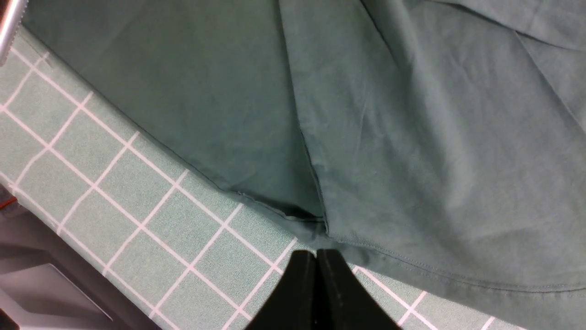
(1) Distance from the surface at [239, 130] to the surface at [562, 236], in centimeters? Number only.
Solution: 24.6
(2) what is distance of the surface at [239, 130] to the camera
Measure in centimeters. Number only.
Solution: 31.1
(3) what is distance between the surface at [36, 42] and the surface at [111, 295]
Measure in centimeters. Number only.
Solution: 20.3
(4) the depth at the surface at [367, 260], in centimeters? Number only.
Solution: 30.3
